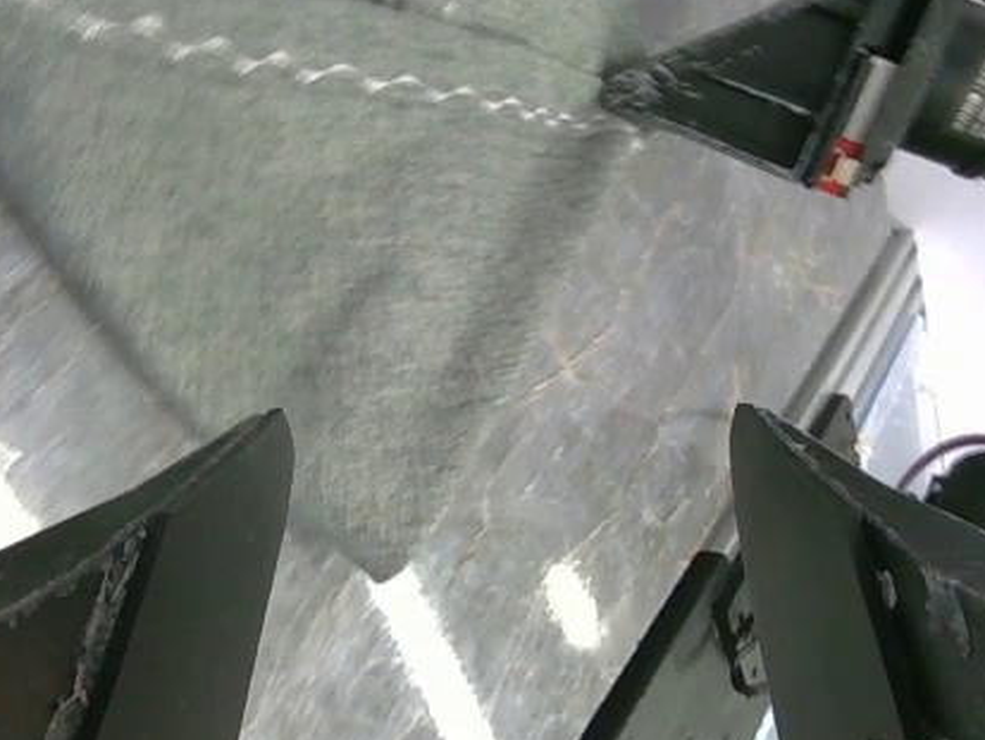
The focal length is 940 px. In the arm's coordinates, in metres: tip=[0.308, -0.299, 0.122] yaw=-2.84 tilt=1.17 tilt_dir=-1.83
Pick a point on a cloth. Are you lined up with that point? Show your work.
Cloth: at (258, 13)
Spot straight below the gripper: (136, 402)
Offset right in the image ≈ 0.030 m
Offset up in the image ≈ 0.099 m
Image right, in the arm's axes = (cos(yaw), sin(yaw)) = (cos(-2.84), sin(-2.84)) = (-0.955, -0.297)
Image up, in the arm's axes = (-sin(yaw), cos(yaw)) = (0.297, -0.955)
Move = offset right * image right + offset up * image up = 0.030 * (-0.955, -0.297) + 0.099 * (0.297, -0.955) = (0.001, -0.103) m
Goal = tip + move = (0.308, -0.299) + (0.001, -0.103) = (0.309, -0.402) m
Length of the move = sqrt(0.001^2 + (-0.103)^2) = 0.103 m
Lined up (within 0.02 m)? 0.103 >= 0.02, so no
